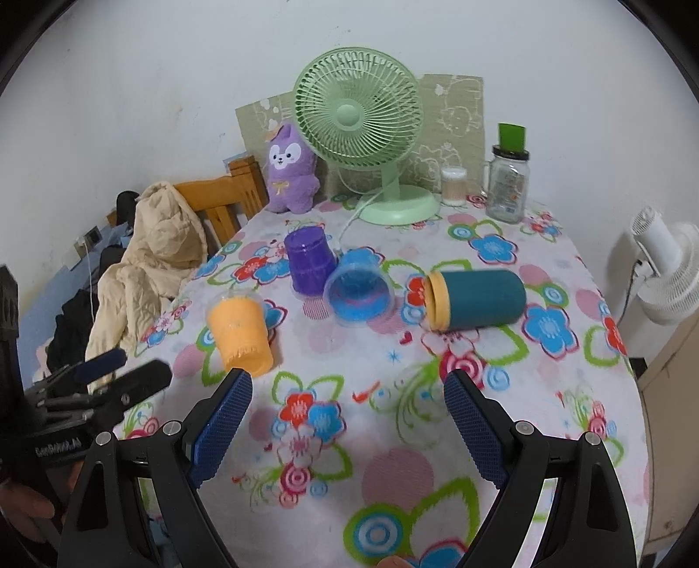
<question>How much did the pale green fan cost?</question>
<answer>Can't tell from the photo</answer>
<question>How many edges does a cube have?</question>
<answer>Twelve edges</answer>
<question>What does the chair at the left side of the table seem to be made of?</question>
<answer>Wood</answer>
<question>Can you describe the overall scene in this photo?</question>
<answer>A gripper reaches over a table covered with a colourful floral cloth, where several cups are scattered about. Behind them are a pale green fan, a purple plush toy and a clear jar with a green top. A chair draped with a beige garment stands to the left, and another fan is at the right.</answer>
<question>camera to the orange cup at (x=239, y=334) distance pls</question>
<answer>256 mm</answer>
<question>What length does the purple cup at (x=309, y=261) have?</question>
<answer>97 mm</answer>
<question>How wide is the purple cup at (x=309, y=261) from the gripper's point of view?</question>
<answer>60 mm</answer>
